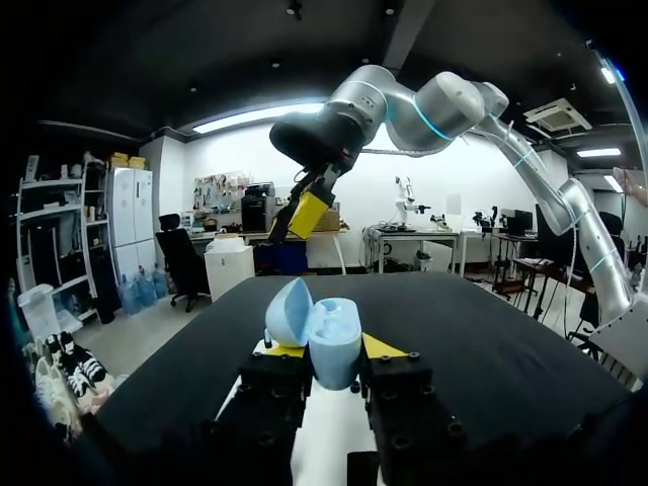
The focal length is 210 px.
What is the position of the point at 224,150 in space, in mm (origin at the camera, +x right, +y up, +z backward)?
(-1903, 1740, -2869)

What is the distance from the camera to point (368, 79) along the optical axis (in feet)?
0.857

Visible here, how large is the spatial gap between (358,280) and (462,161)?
3.327 metres

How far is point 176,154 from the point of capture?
2.633m

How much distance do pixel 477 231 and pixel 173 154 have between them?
194.50 inches

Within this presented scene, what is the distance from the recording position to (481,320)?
0.332 metres

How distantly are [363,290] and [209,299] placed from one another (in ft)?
8.158

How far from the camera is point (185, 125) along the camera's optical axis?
2359 millimetres

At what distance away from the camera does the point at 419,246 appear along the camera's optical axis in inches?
121.39

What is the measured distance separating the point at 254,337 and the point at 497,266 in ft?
9.494

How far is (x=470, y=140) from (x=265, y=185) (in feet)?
11.045

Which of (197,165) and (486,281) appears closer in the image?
(486,281)

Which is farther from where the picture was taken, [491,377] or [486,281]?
[486,281]

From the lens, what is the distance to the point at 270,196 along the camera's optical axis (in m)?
2.643

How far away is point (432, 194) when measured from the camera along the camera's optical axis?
2.901m

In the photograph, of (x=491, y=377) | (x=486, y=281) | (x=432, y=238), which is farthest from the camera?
(x=486, y=281)

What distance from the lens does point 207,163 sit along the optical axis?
9.488 feet

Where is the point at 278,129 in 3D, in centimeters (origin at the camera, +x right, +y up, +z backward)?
(-7.2, 15.1, -21.8)

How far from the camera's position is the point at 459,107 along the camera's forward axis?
8.03 inches

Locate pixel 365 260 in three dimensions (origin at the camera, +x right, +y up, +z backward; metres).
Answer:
(0.381, -0.082, -3.105)

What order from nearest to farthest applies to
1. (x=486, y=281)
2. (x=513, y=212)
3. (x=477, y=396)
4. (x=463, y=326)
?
(x=477, y=396) → (x=463, y=326) → (x=486, y=281) → (x=513, y=212)

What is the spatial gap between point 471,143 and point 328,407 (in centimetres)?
399.6

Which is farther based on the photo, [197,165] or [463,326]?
[197,165]
